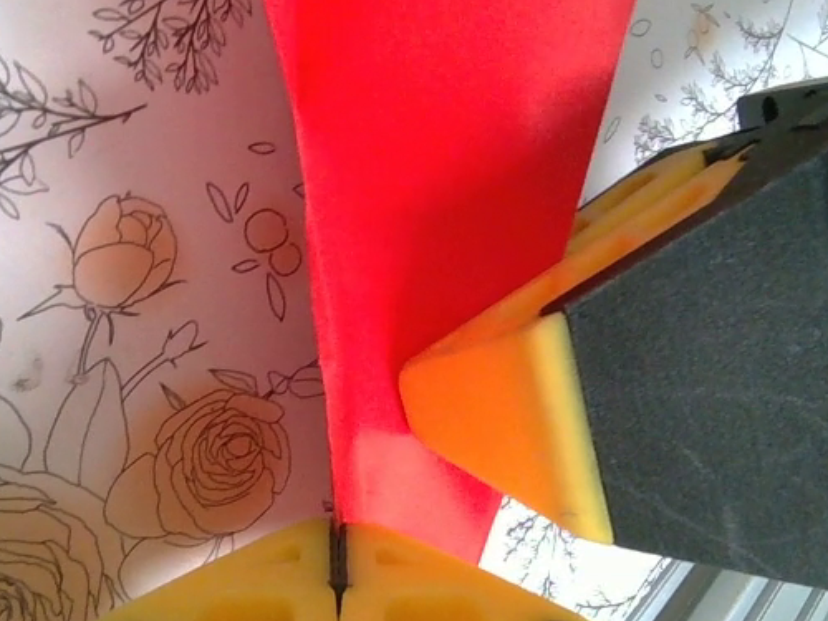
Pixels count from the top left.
**Depth reading at the red sheet at 449,48? (Unit: inches) No need to be exact. Use a full sentence.**
The red sheet at 449,48 appears at a camera distance of 4 in.

**What direction, left or right, puts the gripper in line with the red sheet at 449,48? Use a full sentence.**
To line up with the red sheet at 449,48, the gripper must shift right.

